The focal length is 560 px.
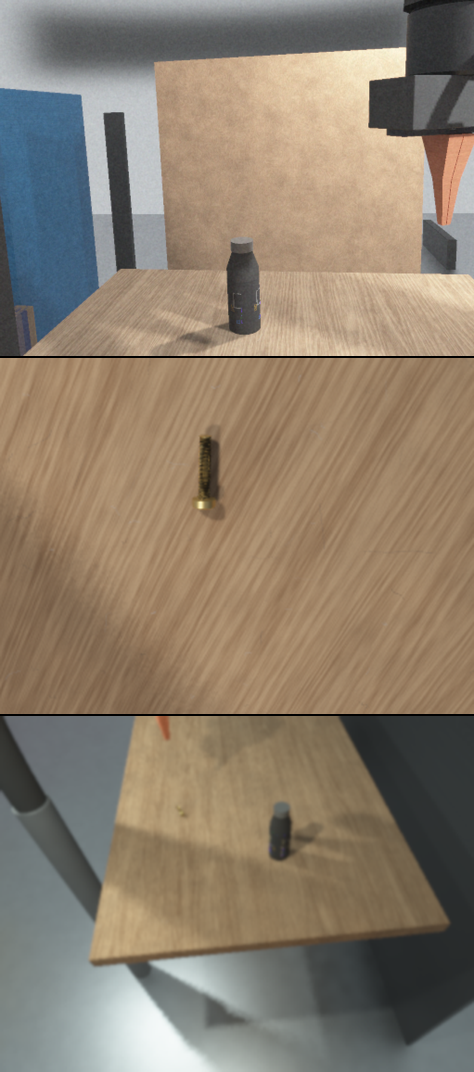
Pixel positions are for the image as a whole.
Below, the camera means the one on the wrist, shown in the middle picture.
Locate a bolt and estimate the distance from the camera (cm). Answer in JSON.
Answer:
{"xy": [204, 477], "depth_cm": 26.0}

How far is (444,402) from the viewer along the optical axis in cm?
26.3

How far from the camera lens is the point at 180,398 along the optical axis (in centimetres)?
25.7

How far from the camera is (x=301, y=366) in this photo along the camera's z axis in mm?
255

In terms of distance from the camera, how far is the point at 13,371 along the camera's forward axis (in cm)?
25.0

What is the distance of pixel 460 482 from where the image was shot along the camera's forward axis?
10.81 inches

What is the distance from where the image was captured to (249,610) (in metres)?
0.290

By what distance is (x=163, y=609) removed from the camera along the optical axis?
288 millimetres
